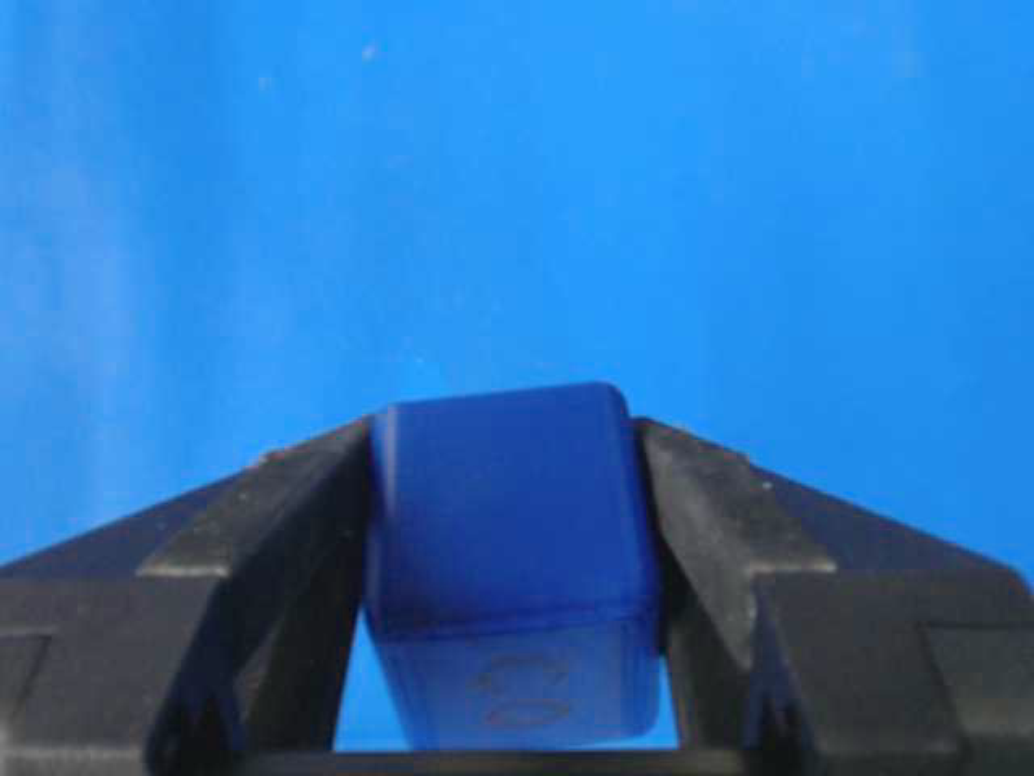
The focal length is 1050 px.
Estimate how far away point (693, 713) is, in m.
0.12
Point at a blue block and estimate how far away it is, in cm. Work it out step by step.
Location: (509, 516)
Opposite edges: (365, 588), (654, 557)
Size in pixels = sqrt((654 - 365)^2 + (588 - 557)^2) = 291 px
True size: about 3.6 cm
Distance from the camera = focal length * true size / size in pixels = 1050 * 3.6 / 291 = 13.0 cm
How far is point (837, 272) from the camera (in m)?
0.29
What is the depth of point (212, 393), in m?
0.28
